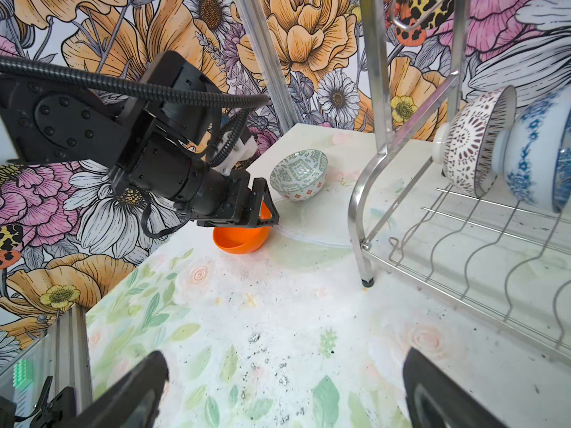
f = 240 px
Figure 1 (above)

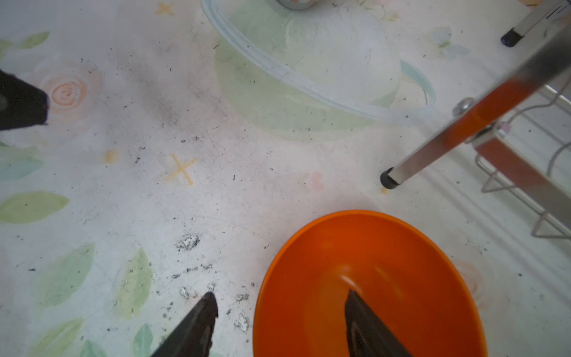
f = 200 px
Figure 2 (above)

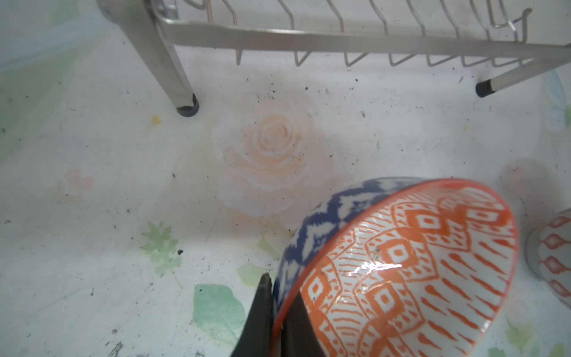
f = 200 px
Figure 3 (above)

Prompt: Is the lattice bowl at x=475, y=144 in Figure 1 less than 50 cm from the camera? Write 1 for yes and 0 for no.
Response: 1

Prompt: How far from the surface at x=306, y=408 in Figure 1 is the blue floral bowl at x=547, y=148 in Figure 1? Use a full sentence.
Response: The segment joining the blue floral bowl at x=547, y=148 in Figure 1 and the surface at x=306, y=408 in Figure 1 has a length of 33.2 cm.

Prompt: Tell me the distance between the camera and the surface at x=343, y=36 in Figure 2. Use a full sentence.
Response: Measured from the camera, the surface at x=343, y=36 in Figure 2 is 22.3 cm away.

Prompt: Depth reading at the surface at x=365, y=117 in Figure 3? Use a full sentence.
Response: The z-distance from the camera to the surface at x=365, y=117 in Figure 3 is 18.6 cm.

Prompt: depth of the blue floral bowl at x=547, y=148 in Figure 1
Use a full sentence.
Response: The blue floral bowl at x=547, y=148 in Figure 1 lies at roughly 21.3 cm from the camera.

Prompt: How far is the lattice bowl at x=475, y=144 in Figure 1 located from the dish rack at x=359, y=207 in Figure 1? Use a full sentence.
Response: The vector from the lattice bowl at x=475, y=144 in Figure 1 to the dish rack at x=359, y=207 in Figure 1 has a length of 13.2 cm.

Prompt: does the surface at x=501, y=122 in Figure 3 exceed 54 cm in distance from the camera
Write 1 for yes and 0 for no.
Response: 0

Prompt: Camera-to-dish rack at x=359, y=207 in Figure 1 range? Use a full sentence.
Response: From where the picture was taken, the dish rack at x=359, y=207 in Figure 1 is about 25.1 cm away.

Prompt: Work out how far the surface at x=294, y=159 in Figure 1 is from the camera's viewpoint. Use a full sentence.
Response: The distance between the lens and the surface at x=294, y=159 in Figure 1 is 51.6 cm.

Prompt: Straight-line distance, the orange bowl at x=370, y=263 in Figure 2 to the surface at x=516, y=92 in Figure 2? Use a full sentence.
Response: Measured in 3D, the distance from the orange bowl at x=370, y=263 in Figure 2 to the surface at x=516, y=92 in Figure 2 is 10.4 cm.

